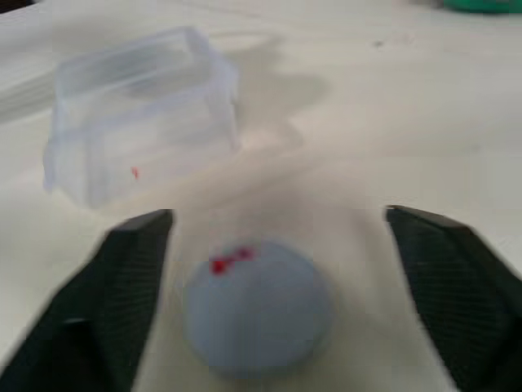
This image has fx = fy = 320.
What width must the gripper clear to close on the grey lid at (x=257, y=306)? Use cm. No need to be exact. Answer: I'd estimate 5 cm.
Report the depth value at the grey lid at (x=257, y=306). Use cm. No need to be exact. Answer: Its depth is about 9 cm.
